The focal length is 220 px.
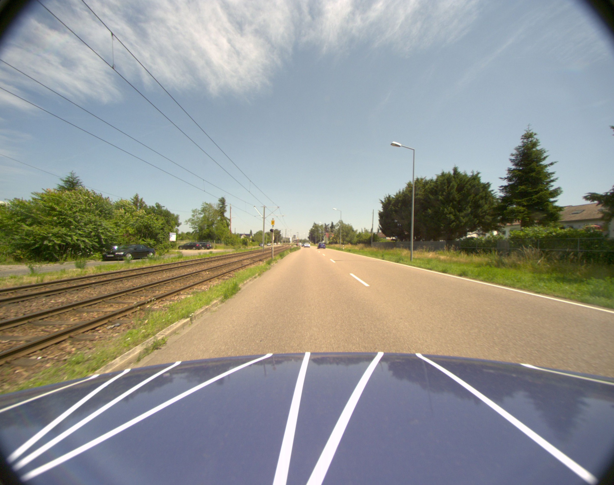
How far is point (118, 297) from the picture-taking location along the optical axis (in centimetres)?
624

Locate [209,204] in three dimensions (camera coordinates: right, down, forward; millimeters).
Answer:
(-31869, -12930, 69327)

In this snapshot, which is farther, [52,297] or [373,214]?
[373,214]

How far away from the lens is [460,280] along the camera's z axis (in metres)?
9.14

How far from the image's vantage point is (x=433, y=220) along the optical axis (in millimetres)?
26022

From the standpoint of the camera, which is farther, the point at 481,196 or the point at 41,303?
the point at 481,196

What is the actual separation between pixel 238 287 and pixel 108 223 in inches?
691

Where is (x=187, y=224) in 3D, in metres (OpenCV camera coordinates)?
(-38.87, -6.59, 69.65)

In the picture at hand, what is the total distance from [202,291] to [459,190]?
2897 centimetres

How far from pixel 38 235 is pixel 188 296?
15428mm

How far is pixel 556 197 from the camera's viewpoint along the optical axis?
66.2 feet

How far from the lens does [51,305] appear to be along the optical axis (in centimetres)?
562

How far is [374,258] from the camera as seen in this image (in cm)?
2103

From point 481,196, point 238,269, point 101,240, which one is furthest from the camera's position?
point 481,196

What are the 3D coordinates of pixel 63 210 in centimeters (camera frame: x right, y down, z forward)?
(-1691, -237, 1489)

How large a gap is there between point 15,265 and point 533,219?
3947cm

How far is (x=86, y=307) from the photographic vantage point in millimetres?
5262

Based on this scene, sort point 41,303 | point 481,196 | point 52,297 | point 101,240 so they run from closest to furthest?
1. point 41,303
2. point 52,297
3. point 101,240
4. point 481,196

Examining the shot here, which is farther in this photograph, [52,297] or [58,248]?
[58,248]

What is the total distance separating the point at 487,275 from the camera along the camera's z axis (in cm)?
953

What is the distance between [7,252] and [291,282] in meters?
18.6

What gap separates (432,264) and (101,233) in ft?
82.3

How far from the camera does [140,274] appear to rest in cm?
1109
